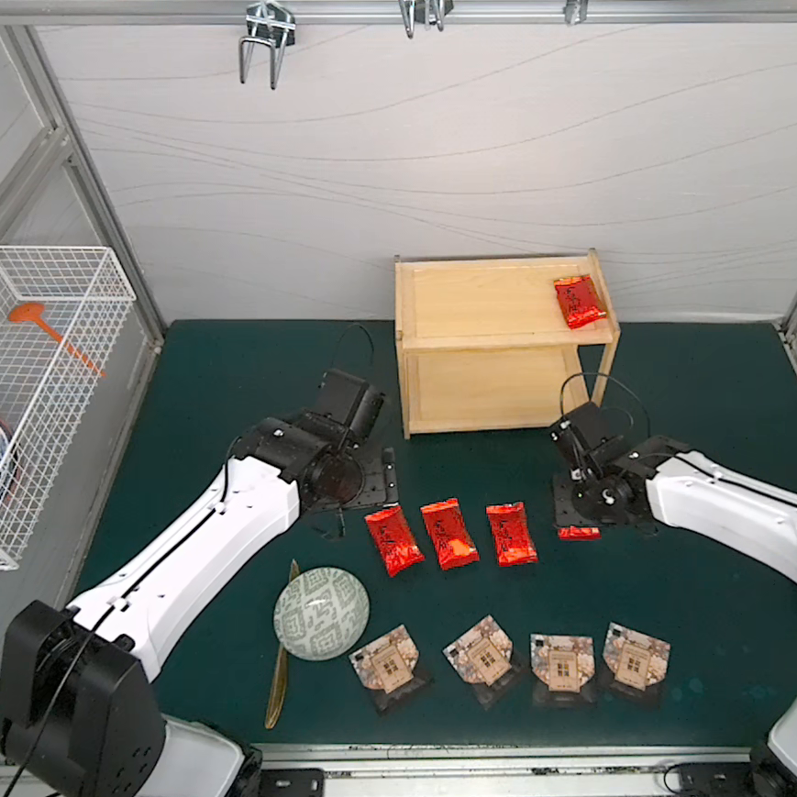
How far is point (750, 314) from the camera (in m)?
1.278
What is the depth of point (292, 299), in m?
1.204
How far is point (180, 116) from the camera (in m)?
0.966
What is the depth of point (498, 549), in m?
0.935
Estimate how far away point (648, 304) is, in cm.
121.6
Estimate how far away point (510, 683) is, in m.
0.834
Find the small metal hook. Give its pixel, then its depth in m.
(577, 5), 0.797 m
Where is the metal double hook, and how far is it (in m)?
(269, 21), 0.797 m
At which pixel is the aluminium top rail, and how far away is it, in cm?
(464, 5), 80.0 cm
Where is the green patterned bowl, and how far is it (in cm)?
(320, 614), 88.3 cm
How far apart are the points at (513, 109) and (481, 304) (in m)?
0.276
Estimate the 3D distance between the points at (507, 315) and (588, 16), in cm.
38.4
